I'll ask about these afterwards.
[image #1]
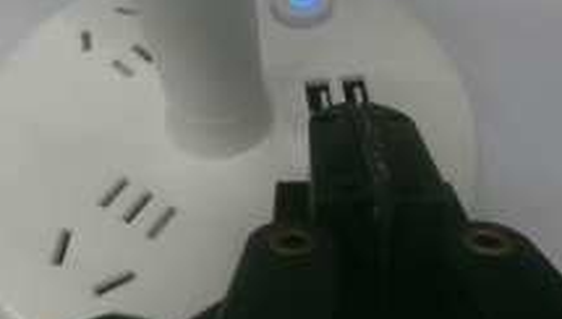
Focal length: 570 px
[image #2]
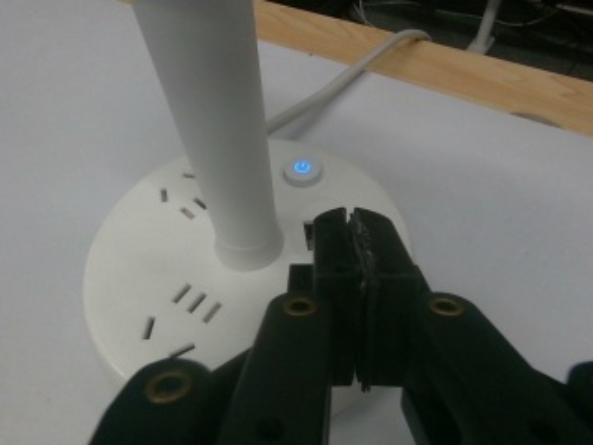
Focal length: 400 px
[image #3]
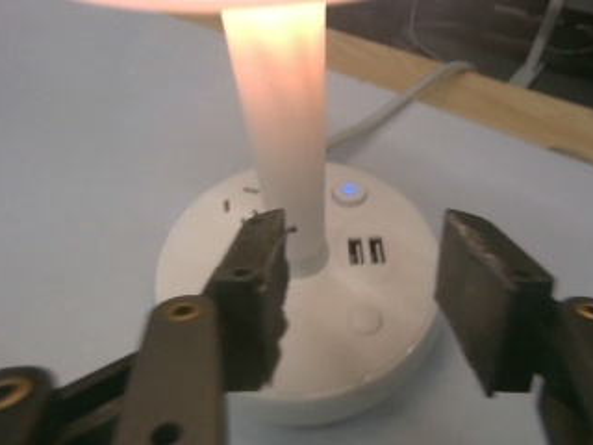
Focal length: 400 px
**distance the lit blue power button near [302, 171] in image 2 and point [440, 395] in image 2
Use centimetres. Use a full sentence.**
The distance separating the lit blue power button near [302, 171] in image 2 and point [440, 395] in image 2 is roughly 10.9 centimetres.

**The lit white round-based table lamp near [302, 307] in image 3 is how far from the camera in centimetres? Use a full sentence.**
The camera depth at the lit white round-based table lamp near [302, 307] in image 3 is 14.7 centimetres.

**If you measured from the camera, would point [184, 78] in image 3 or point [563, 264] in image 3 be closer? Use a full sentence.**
Of point [184, 78] in image 3 and point [563, 264] in image 3, the camera is closer to point [563, 264] in image 3.

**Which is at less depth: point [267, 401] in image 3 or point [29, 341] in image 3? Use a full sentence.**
Of point [267, 401] in image 3 and point [29, 341] in image 3, the camera is closer to point [267, 401] in image 3.

